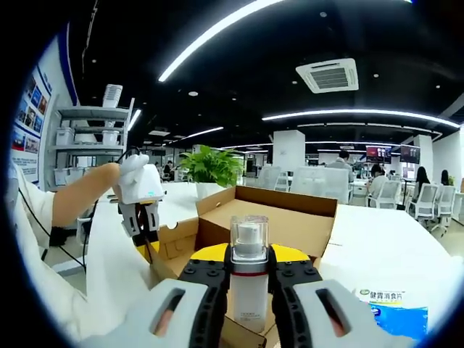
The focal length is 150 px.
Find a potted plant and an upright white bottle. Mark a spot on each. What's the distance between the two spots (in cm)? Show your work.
Potted plant: pixel (214, 167), depth ≈ 81.0 cm
Upright white bottle: pixel (249, 290), depth ≈ 8.7 cm
Offset across the image ≈ 21.0 cm
Depth offset = 81.0 − 8.7 = 72.3 cm
Distance = √(offset across the image² + depth offset²) = √(21.0² + 72.3²) = 75.3 cm
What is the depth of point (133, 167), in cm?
17.7
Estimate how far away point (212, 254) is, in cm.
8.7
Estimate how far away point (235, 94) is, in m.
3.105
